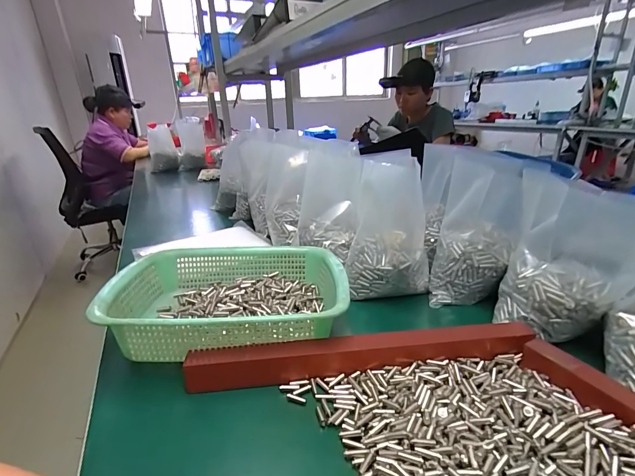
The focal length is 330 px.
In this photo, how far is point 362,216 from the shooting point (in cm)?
62.2

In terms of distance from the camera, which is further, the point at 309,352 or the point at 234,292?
the point at 234,292

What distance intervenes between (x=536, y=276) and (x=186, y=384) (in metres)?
0.43

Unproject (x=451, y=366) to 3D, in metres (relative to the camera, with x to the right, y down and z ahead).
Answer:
(0.151, 0.144, 0.377)

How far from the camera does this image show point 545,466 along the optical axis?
0.27m

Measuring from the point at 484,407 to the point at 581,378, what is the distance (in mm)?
103

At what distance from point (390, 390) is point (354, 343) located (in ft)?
0.20

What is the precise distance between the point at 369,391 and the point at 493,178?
30.7 centimetres

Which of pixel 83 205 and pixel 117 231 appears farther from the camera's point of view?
pixel 117 231

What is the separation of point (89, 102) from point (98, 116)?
0.287 feet

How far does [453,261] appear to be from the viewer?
0.51 metres

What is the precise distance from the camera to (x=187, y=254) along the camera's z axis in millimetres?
540

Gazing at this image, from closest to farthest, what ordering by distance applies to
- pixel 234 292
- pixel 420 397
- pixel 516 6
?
pixel 420 397, pixel 234 292, pixel 516 6

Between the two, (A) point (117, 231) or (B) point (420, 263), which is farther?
(A) point (117, 231)

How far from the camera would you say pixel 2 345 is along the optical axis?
1.58 m

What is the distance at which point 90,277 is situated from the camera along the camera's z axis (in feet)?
7.49

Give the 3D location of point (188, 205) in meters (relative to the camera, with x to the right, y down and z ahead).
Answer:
(-0.632, -0.159, 1.642)

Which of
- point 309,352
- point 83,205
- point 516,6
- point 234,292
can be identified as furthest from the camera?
point 83,205

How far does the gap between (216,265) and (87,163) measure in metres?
1.95

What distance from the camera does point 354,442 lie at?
30.2 centimetres

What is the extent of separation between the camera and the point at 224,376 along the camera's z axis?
1.180ft

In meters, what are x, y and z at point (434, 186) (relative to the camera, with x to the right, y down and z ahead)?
(0.212, -0.094, 0.607)

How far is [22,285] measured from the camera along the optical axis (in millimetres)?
1765
